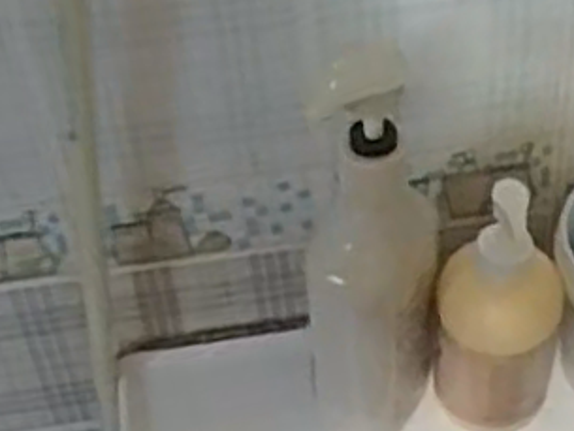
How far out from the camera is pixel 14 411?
32.73 inches

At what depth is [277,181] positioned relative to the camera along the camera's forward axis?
0.71m

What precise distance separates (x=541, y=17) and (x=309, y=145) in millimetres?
152

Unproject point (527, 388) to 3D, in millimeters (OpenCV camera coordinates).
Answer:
(140, 101, 673)

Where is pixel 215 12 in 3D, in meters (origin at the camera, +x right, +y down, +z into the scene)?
(-0.038, -0.108, 0.629)

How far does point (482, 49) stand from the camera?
2.124ft

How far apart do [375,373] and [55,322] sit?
0.729 ft

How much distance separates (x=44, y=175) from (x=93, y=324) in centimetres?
12.9

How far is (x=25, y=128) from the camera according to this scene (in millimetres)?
671

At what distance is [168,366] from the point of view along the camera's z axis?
78.2 cm

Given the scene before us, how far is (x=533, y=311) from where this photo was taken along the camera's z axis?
2.095 feet

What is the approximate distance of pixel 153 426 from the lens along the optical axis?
767 millimetres

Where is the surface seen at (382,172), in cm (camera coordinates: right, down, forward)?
(4.9, -2.2, 59.1)

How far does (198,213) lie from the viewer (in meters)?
0.73

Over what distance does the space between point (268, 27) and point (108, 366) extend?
0.954 feet

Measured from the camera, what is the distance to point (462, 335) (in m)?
0.66

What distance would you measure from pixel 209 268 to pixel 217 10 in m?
0.19
